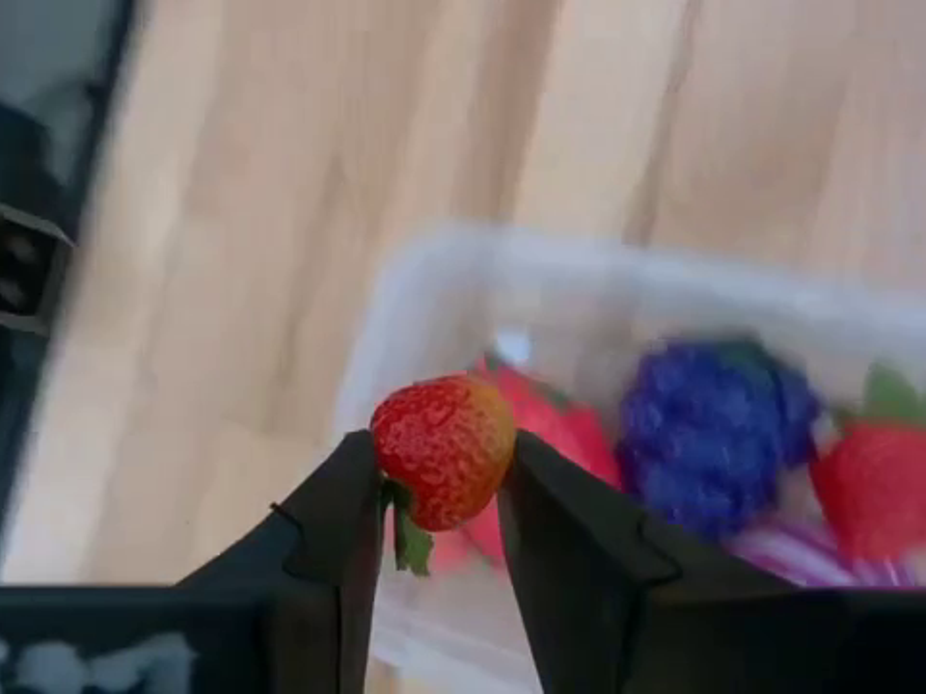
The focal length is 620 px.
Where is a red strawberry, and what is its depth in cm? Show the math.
Position in the image: (896, 482)
Opposite edges: (872, 421), (918, 547)
Apparent size = sqrt((918 - 872)^2 + (547 - 421)^2) = 134 px
Actual size: about 2.9 cm
Distance = focal length * actual size / apparent size = 620 * 2.9 / 134 = 13.4 cm
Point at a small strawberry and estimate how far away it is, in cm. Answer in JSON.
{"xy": [440, 423], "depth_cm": 9.2}
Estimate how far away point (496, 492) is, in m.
0.10
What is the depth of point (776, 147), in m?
0.20
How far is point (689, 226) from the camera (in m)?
0.20
